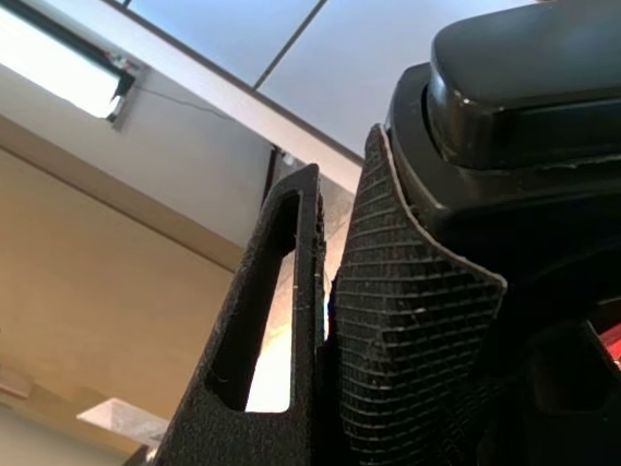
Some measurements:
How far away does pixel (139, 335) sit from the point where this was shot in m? 2.79m
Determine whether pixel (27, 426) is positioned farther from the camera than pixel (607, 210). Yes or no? Yes
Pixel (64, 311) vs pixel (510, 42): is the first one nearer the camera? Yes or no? No
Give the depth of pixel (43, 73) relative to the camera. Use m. 3.70m
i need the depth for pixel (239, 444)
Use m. 0.08m
